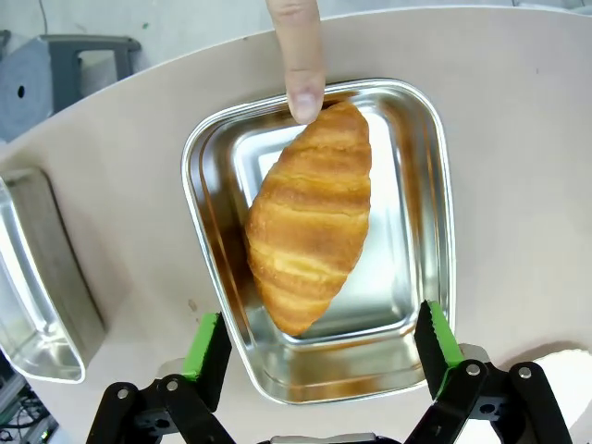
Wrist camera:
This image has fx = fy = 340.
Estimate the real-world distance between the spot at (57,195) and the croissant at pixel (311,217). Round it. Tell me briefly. Roughly 21 centimeters in a straight line.
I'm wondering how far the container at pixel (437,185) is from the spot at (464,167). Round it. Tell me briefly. Roughly 6 centimeters in a straight line.
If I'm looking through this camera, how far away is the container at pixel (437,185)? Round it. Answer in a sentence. I'd say 16 centimeters.
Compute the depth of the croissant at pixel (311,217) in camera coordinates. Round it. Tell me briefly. 17 centimeters.
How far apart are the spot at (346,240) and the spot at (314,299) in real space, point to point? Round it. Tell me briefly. approx 4 centimeters
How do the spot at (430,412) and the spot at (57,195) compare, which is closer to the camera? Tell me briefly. Looks like the spot at (430,412).
